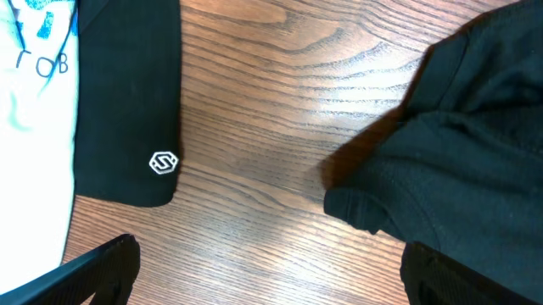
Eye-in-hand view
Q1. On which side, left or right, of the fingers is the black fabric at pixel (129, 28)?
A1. left

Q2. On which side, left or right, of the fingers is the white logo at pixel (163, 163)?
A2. left

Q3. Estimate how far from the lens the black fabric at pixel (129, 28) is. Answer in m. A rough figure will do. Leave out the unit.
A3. 0.19

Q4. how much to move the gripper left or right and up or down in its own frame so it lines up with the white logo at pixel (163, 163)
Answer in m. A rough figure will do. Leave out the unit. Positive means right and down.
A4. [-0.08, 0.02]

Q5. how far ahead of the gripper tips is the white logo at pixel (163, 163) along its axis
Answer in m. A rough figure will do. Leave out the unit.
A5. 0.11

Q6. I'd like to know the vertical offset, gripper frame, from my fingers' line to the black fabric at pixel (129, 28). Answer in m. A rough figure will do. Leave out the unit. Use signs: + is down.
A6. -0.07

